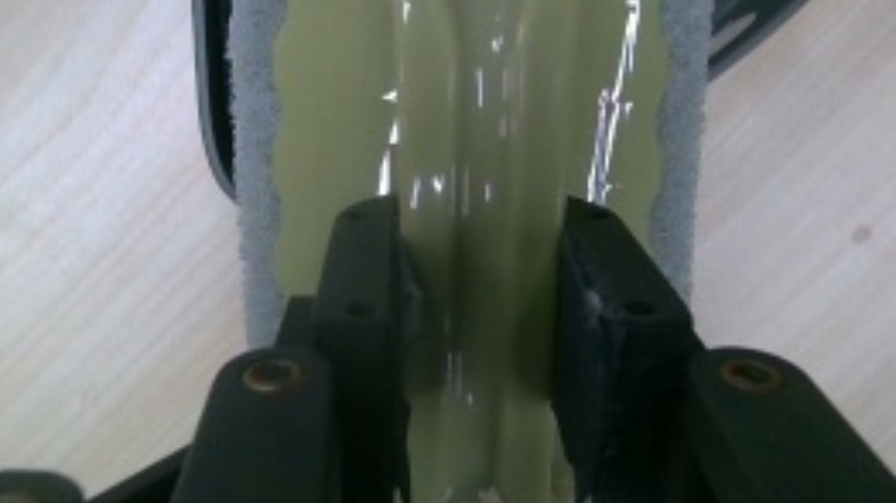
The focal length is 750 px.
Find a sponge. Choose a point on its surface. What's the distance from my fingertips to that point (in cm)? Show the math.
Where the fingertips would meet: pixel (463, 258), depth ~ 11.4 cm
Sponge: pixel (295, 193), depth ~ 11.9 cm
Ahead = object depth - fingertip depth = 11.9 - 11.4 = 0.5 cm
Right of the fingertips ~ -2.6 cm
Down from the fingertips ~ -1.0 cm
Distance = sqrt(ahead**2 + right**2 + down**2) = sqrt(0.5**2 + (-2.6)**2 + (-1.0)**2) = 2.8 cm
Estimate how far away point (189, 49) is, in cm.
22.0
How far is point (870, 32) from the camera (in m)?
0.236
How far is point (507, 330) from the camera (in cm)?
9.3
